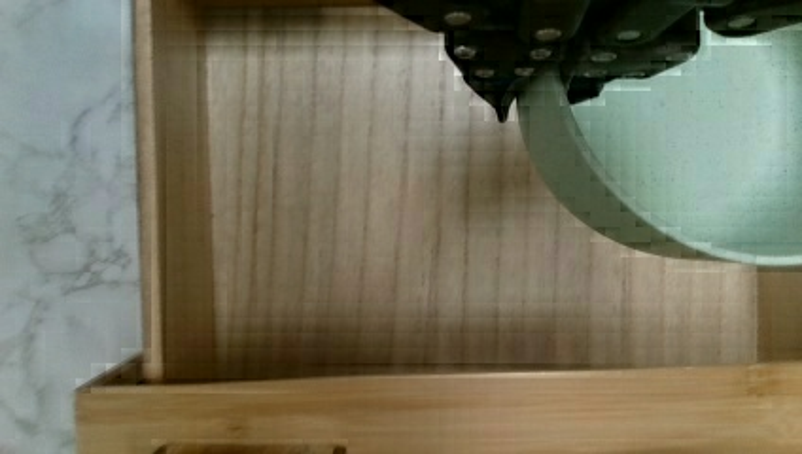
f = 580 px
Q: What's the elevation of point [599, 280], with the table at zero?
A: Roughly 30 millimetres
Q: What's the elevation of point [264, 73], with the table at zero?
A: Roughly 32 millimetres
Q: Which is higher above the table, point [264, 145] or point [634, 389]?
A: Point [634, 389]
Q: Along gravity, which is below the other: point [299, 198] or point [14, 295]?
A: Point [14, 295]
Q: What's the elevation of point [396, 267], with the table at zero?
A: Roughly 29 millimetres
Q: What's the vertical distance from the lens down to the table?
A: Roughly 386 millimetres
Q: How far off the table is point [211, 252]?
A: Roughly 35 millimetres
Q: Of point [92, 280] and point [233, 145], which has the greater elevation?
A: Point [233, 145]
